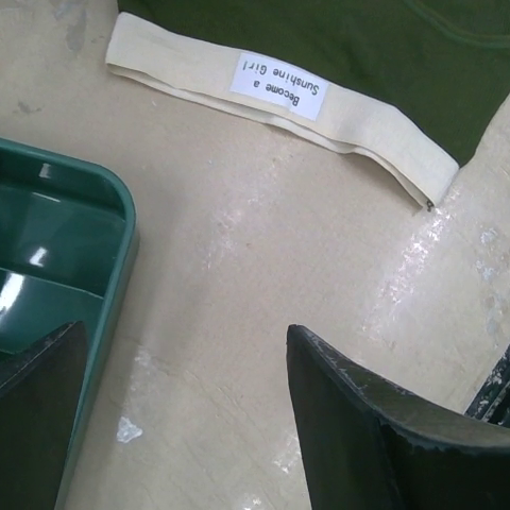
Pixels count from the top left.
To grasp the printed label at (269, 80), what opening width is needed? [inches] 1.2 inches
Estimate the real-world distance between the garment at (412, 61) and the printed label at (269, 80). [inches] 4.1 inches
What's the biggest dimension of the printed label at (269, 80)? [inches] 2.5 inches
